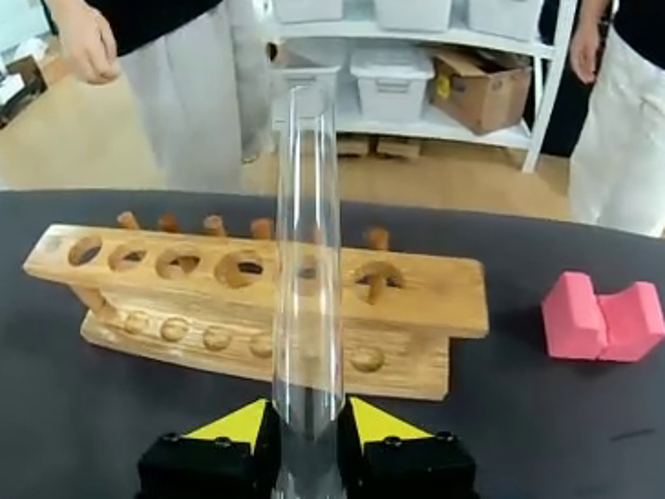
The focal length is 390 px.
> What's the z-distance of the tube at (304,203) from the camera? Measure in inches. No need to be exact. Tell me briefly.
Close to 5 inches.
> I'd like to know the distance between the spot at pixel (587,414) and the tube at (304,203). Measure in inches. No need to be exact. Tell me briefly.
Just about 8 inches.
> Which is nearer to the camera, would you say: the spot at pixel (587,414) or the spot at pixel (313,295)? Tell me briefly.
It looks like the spot at pixel (313,295) is nearer.
